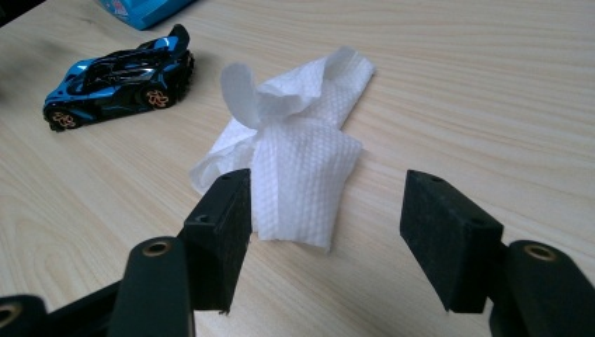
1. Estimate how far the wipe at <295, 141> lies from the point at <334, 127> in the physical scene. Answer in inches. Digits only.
1.3
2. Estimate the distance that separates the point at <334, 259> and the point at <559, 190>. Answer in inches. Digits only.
4.3
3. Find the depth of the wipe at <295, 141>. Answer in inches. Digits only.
6.3
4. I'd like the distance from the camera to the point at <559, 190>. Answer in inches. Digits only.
5.6
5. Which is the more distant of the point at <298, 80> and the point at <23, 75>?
point at <23, 75>
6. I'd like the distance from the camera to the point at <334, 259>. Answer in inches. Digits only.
5.8
